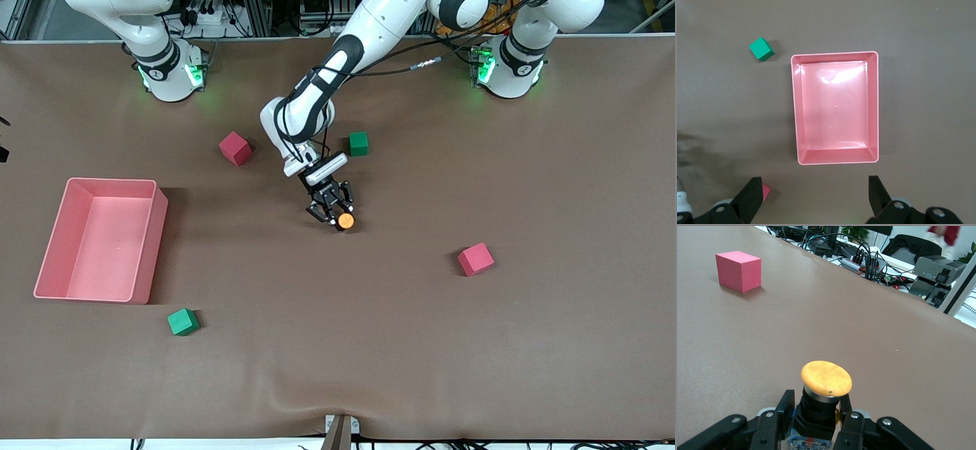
Moving forward 10 inches along where it's aimed, does the hand stay short of the bin at (836, 156)? Return JSON.
Answer: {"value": true}
Right or left: which way to slide the gripper toward the bin at (836, 156)? Return JSON.
Answer: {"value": "right"}
